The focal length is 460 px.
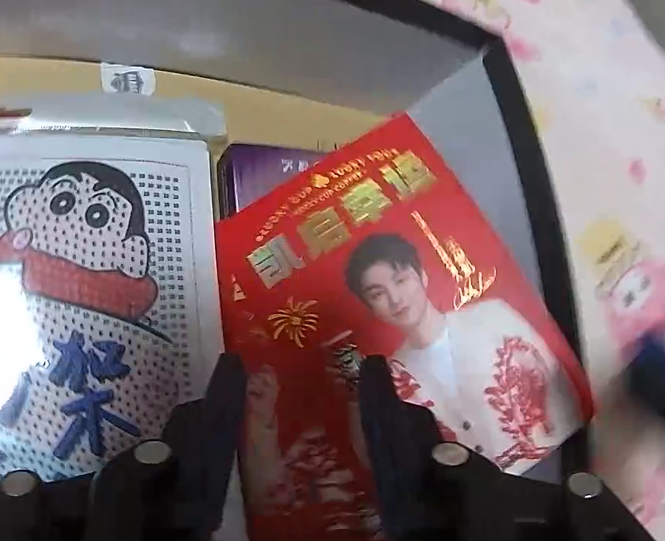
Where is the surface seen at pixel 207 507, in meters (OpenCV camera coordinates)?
(-0.022, 0.044, 0.073)

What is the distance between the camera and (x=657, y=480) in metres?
0.26

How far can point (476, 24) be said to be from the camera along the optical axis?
196mm

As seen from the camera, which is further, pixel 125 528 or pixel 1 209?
pixel 1 209

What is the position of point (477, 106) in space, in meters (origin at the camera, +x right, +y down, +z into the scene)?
(0.073, -0.080, 0.207)

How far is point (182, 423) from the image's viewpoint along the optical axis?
9.3 cm

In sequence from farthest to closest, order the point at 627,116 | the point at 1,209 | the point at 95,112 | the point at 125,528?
1. the point at 627,116
2. the point at 95,112
3. the point at 1,209
4. the point at 125,528

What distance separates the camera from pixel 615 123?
0.29 metres

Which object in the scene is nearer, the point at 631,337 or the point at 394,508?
the point at 394,508

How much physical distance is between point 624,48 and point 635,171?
15.3cm

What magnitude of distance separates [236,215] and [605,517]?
15.1 centimetres

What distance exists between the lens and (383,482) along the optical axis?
0.272 feet

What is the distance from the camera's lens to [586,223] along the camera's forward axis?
0.870 feet

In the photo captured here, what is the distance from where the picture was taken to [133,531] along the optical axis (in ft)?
0.20

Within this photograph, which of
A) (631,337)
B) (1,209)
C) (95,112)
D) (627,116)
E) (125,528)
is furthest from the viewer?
(627,116)

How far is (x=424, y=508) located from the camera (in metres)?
0.07

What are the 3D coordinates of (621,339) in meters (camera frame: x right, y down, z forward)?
(0.185, 0.045, 0.246)

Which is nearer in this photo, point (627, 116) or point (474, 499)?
point (474, 499)

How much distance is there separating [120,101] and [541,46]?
303 millimetres

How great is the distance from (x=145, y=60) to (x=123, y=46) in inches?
0.53

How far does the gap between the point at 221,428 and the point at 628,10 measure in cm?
55.4

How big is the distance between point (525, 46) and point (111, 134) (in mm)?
294

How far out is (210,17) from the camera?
17.2 cm
